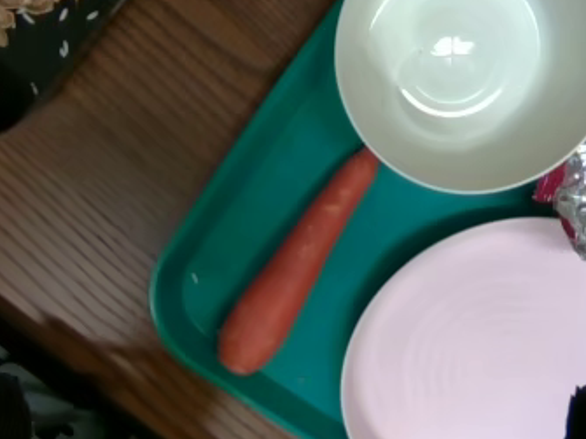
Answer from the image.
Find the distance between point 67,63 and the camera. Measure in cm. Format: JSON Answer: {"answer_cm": 27.4}
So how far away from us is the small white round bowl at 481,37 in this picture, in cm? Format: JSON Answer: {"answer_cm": 27.0}
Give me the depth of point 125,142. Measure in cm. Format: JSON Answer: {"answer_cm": 29.1}
